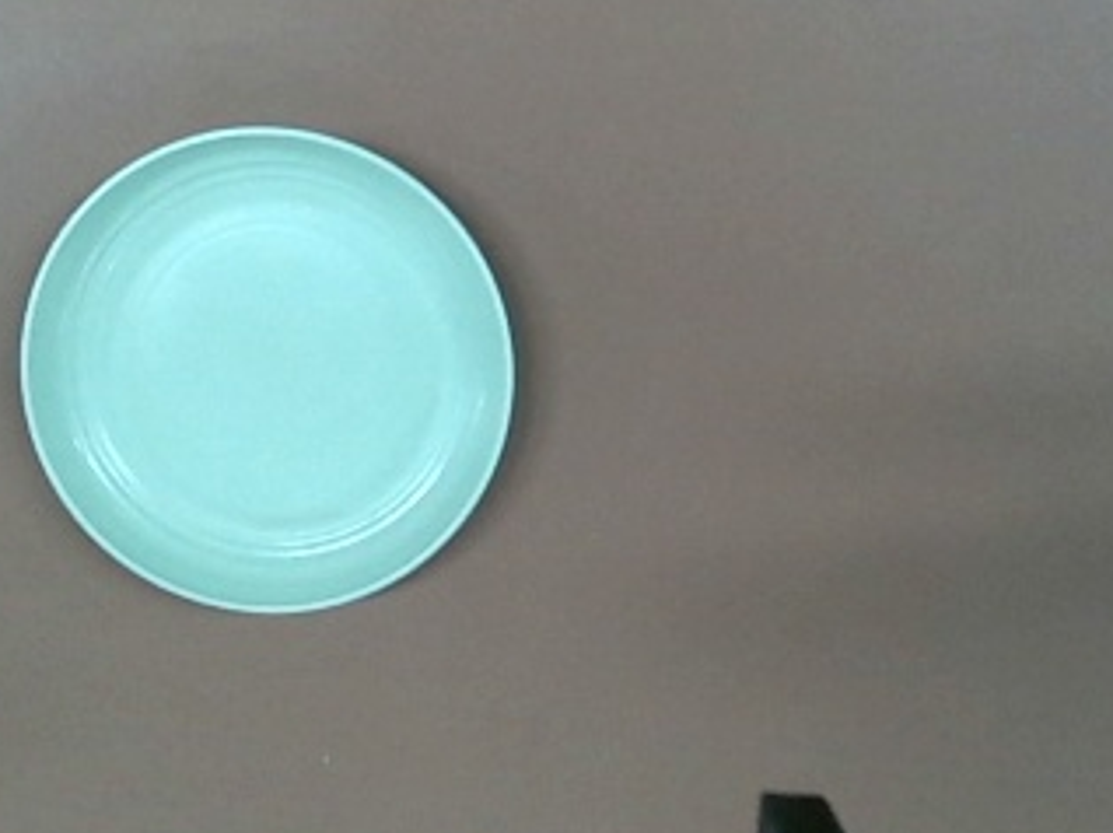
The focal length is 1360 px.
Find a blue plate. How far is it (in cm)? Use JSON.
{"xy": [267, 344], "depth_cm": 56.3}
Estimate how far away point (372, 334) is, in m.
0.561
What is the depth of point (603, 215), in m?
0.557
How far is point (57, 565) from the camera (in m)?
0.585
